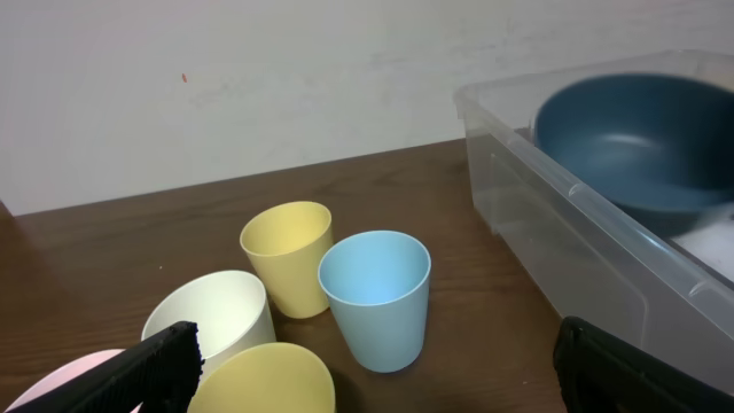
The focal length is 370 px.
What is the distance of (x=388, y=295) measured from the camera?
11.85 inches

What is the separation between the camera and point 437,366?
0.27 metres

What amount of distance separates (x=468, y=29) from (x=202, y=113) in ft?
1.30

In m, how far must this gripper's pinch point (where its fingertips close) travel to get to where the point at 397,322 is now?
0.15

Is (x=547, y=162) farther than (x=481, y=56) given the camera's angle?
No

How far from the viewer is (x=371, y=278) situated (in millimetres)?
295

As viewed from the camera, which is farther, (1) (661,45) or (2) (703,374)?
(1) (661,45)

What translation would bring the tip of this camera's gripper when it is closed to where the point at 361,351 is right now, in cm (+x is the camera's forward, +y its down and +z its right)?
(16.6, 6.8, -0.4)

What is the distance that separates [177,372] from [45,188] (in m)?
0.67

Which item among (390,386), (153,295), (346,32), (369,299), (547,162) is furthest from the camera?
(346,32)

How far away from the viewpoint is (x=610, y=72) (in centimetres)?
39.5

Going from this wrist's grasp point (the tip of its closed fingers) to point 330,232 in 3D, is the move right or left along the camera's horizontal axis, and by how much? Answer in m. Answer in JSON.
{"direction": "left", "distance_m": 0.030}

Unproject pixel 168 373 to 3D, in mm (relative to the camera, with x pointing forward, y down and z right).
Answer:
(82, 37, -44)

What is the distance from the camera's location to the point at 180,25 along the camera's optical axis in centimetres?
47.8

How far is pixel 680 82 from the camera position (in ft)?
1.08

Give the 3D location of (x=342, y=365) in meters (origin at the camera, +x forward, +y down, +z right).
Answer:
(0.283, 0.120, -0.020)

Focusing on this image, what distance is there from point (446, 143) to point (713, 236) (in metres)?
0.35

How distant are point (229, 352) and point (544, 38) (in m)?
0.57

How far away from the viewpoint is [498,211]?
35.4cm

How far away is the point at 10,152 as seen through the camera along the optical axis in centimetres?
53.8

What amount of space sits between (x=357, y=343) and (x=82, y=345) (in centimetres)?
26.6

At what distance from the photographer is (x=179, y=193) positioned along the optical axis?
57.7 centimetres

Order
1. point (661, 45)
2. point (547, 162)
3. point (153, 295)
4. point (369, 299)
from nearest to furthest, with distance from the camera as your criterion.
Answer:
point (547, 162) < point (369, 299) < point (153, 295) < point (661, 45)

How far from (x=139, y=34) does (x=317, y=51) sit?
0.23 m

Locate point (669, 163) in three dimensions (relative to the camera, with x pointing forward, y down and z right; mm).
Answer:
(349, -41, 284)

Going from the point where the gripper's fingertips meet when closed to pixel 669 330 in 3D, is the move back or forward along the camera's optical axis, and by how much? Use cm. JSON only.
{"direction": "forward", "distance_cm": 7.7}

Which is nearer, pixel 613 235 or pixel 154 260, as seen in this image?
pixel 613 235
